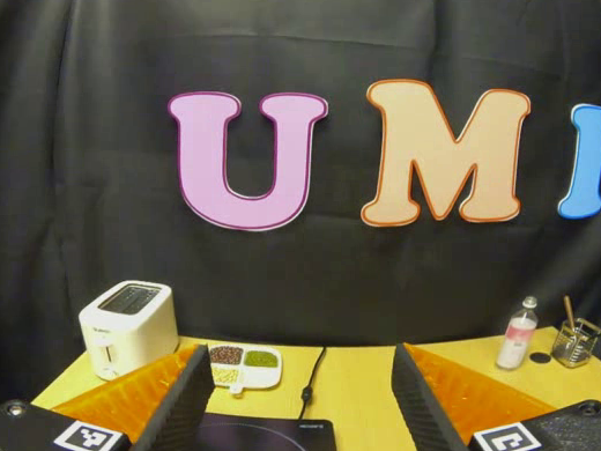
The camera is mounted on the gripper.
Distance, the surface at (254, 271) to the surface at (520, 54)? 73.5 centimeters
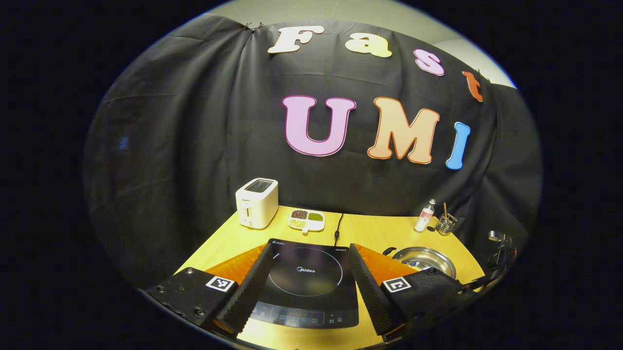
Distance, the surface at (230, 134) to the surface at (262, 184)? 34.0 centimeters
